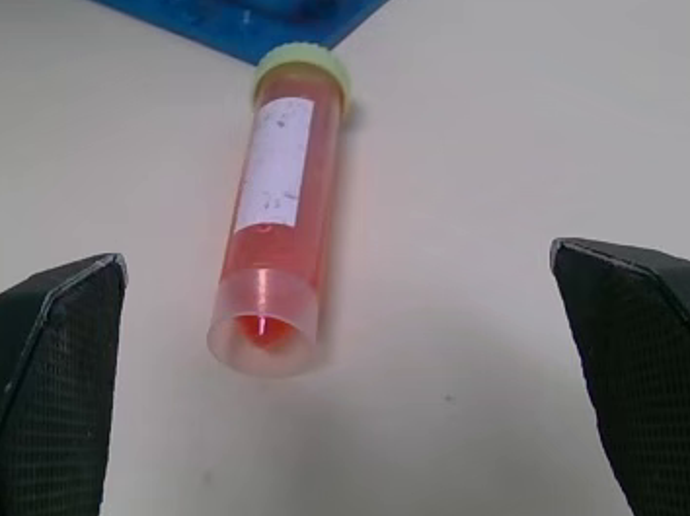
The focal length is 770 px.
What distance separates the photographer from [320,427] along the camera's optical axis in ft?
0.607

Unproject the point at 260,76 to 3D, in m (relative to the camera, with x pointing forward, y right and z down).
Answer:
(0.251, -0.027, -0.059)

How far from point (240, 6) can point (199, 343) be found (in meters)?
0.170

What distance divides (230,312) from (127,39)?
164 mm

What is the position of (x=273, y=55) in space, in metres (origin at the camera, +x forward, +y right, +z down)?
(0.252, -0.023, -0.066)

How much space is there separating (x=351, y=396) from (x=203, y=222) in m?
0.074

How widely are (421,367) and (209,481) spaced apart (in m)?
0.062

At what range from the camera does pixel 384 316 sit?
212 mm

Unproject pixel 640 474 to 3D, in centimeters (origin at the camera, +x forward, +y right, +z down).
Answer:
(8.5, 3.1, 2.3)

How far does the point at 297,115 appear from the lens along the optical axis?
22.9 cm

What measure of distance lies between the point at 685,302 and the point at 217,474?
12.3cm

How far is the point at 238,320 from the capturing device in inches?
7.31

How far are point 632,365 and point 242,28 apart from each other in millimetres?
253

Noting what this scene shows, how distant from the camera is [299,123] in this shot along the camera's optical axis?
0.746 feet

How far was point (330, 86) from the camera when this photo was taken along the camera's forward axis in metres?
0.249

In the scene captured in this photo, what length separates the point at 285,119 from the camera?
228 millimetres

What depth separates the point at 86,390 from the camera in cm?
8.4

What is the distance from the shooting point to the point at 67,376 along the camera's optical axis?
7.7 cm
